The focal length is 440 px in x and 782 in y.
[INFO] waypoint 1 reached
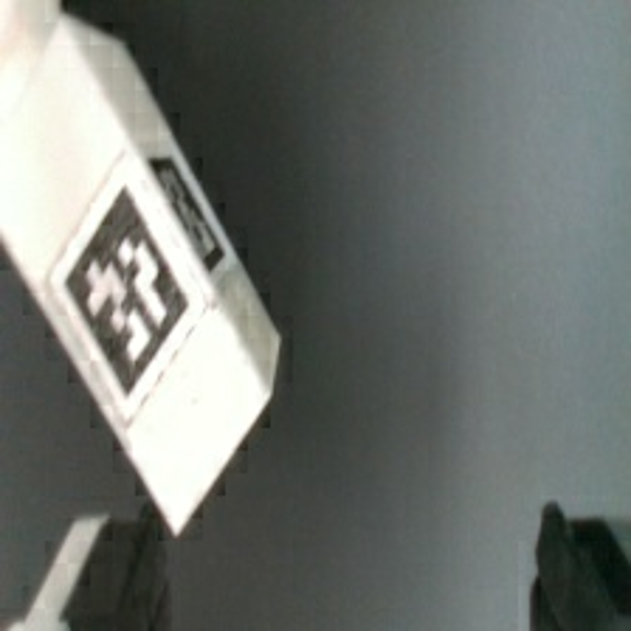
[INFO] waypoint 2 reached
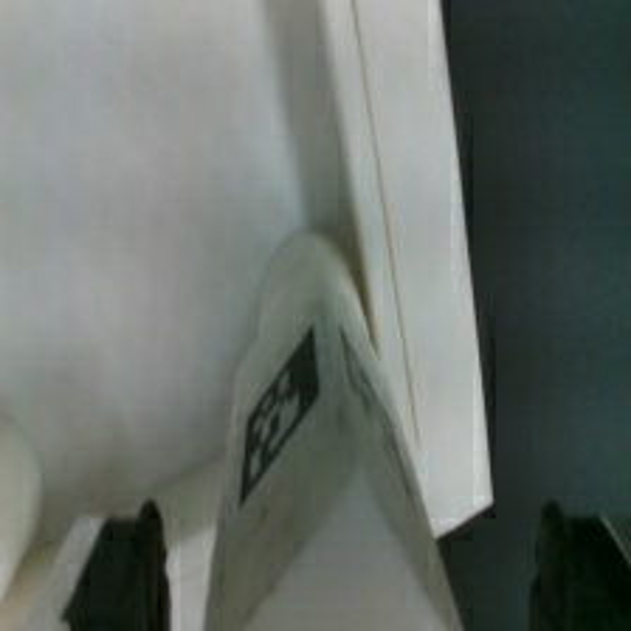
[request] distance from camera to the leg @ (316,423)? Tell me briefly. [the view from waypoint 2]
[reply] About 7.6 cm.
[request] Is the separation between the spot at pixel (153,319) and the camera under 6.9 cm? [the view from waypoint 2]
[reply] no
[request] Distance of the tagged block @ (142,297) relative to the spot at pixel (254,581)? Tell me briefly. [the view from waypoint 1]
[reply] It comes to 6.7 cm.
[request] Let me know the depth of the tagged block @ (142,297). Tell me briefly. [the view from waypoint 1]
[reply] Roughly 10.0 cm.
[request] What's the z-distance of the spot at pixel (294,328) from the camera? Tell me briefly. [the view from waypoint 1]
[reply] Approximately 13.2 cm.
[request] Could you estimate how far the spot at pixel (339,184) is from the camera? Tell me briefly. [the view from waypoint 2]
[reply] Its depth is about 14.6 cm.
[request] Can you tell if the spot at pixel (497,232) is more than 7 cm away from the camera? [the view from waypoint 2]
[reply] yes
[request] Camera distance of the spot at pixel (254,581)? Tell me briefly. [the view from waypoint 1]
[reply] About 14.1 cm.
